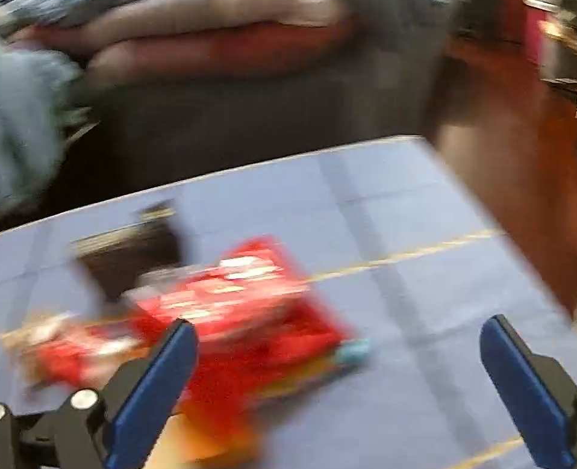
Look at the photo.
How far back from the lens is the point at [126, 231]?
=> 257 millimetres
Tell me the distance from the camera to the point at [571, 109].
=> 1378 millimetres
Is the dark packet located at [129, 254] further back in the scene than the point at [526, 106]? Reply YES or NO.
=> NO
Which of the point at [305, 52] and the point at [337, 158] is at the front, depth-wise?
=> the point at [337, 158]
